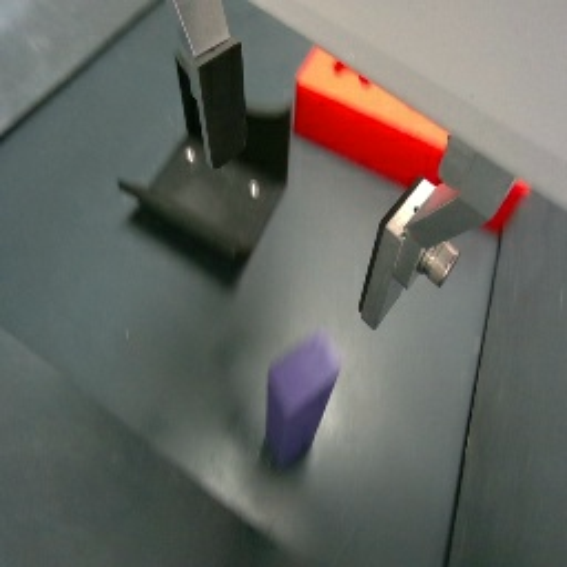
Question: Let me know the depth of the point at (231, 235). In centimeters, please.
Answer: 32.1 centimeters

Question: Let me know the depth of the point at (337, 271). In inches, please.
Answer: 12.5 inches

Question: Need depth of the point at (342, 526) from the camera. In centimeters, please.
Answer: 23.3 centimeters

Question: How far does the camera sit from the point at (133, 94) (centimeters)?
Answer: 41.1 centimeters

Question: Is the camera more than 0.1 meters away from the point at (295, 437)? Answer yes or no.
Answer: Yes

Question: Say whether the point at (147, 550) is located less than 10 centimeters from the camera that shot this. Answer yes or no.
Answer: No

